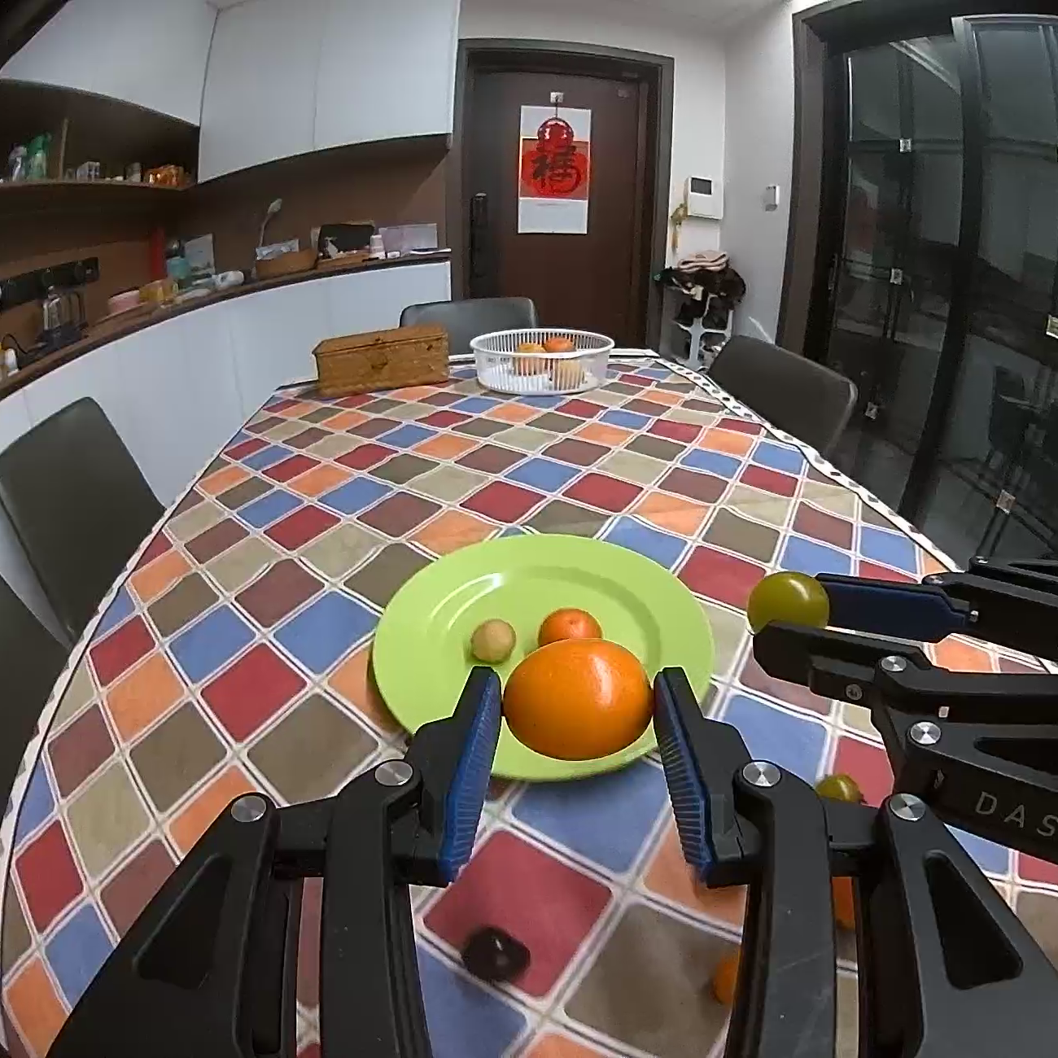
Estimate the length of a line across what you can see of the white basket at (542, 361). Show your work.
Real span ~ 23.4 cm
Edge pixels: (474, 362), (609, 362)
Span in pixels = 609 - 474 = 135 px
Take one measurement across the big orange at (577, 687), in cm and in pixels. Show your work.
Real span ~ 3.0 cm
Edge pixels: (577, 638), (577, 761)
Span in pixels = 761 - 638 = 123 px
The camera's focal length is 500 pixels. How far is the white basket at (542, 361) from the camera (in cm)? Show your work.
Depth = focal length * real span / span in pixels = 500 * 23.4 / 135 = 86.7 cm
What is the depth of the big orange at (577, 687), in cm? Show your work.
Depth = focal length * real span / span in pixels = 500 * 3.0 / 123 = 12.2 cm
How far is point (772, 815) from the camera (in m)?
0.068
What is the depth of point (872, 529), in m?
0.486
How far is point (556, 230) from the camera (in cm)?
201.4
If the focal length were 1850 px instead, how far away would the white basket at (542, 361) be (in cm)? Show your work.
Depth = focal length * real span / span in pixels = 1850 * 23.4 / 135 = 320.7 cm
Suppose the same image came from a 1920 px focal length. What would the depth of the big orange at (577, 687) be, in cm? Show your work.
Depth = focal length * real span / span in pixels = 1920 * 3.0 / 123 = 46.8 cm
